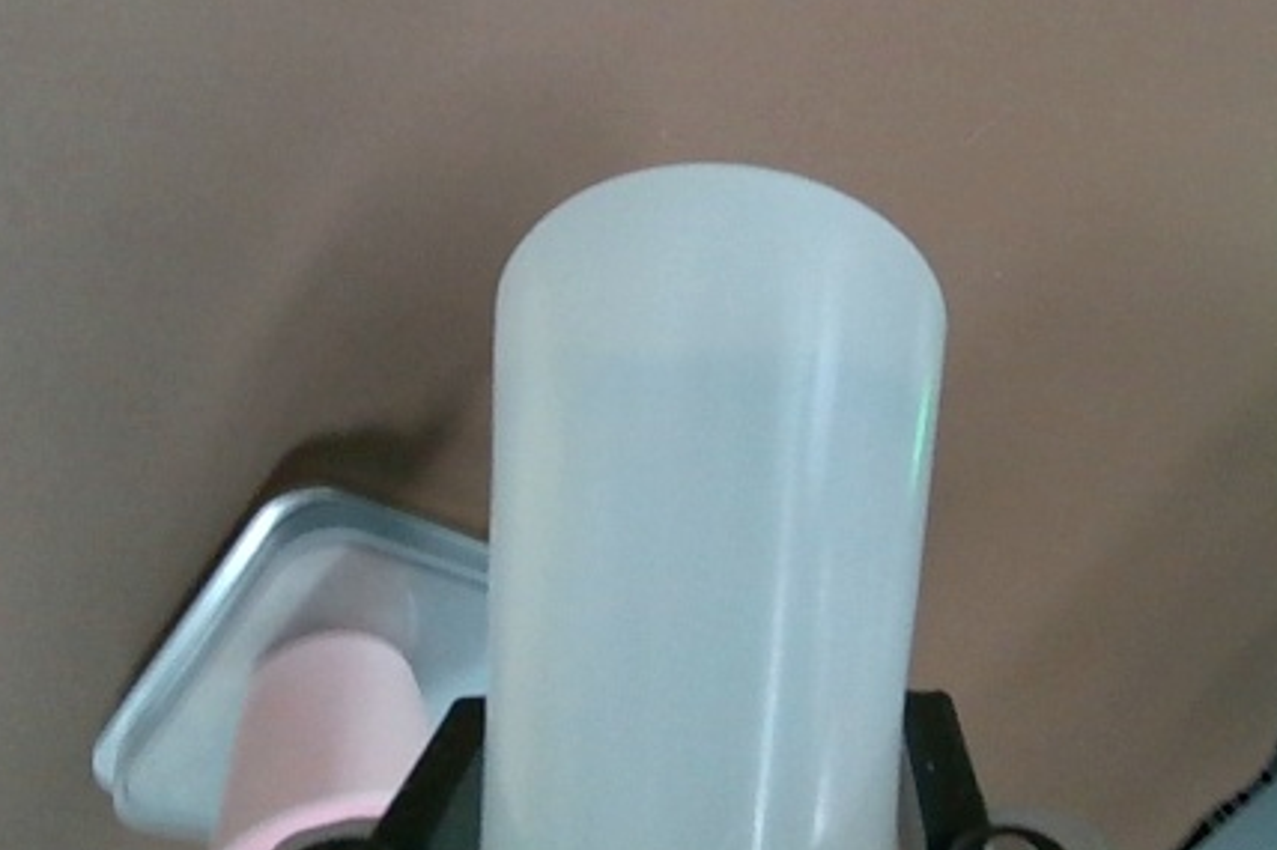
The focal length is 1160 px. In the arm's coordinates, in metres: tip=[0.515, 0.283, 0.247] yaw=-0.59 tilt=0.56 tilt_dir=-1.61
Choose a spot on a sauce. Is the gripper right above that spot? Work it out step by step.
Sauce: pixel (711, 612)
Spot straight below the gripper: (486, 96)
Offset right in the image ≈ -0.003 m
Offset up in the image ≈ 0.049 m (as if seen from straight overhead; perspective puts the point's pixel below the landing spot)
Image right, in the arm's axes = (cos(yaw), sin(yaw)) = (cos(-0.59), sin(-0.59)) = (0.831, -0.556)
Image up, in the arm's axes = (-sin(yaw), cos(yaw)) = (0.556, 0.831)
Move = offset right × image right + offset up × image up = -0.003 × (0.831, -0.556) + 0.049 × (0.556, 0.831) = (0.025, 0.042) m
Goal = tip + move = (0.515, 0.283) + (0.025, 0.042) = (0.540, 0.325) m
Distance to move = √(0.025² + 0.042²) = 0.049 m
Lined up (within 0.02 m)? 0.049 ≥ 0.02, so no
